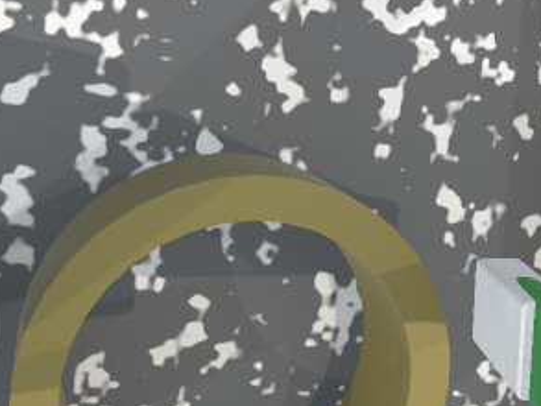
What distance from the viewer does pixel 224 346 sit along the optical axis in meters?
0.171

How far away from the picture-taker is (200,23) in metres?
0.149

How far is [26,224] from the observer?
149mm

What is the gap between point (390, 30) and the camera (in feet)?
0.534

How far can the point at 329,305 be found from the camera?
17.7 cm

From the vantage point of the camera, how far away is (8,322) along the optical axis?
153 mm

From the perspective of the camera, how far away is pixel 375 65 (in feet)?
0.538

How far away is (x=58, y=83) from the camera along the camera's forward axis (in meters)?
0.143
